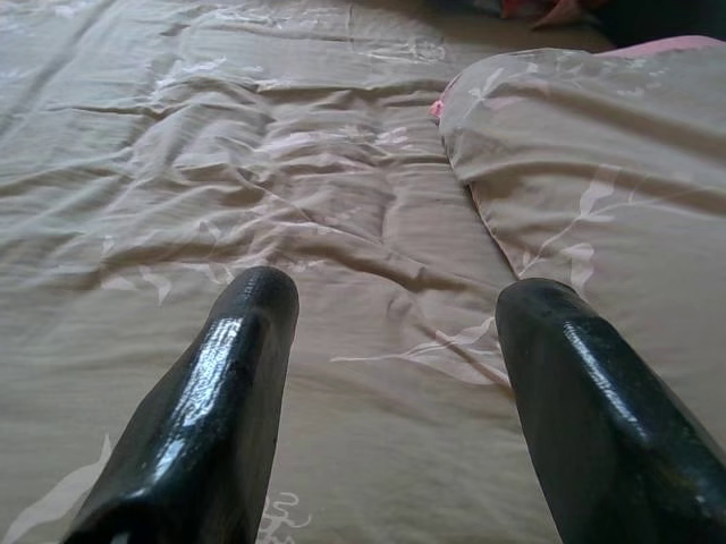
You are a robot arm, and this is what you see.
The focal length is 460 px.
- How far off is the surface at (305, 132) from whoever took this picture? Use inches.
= 22.5
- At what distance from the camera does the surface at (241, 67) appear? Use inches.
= 26.2
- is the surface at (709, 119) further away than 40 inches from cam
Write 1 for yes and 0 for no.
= 0
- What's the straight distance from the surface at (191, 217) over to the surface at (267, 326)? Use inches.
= 15.7
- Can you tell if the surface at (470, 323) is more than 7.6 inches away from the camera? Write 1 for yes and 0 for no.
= 1
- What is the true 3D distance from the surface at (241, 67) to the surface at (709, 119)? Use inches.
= 22.7
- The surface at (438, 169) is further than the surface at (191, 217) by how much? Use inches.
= 3.9
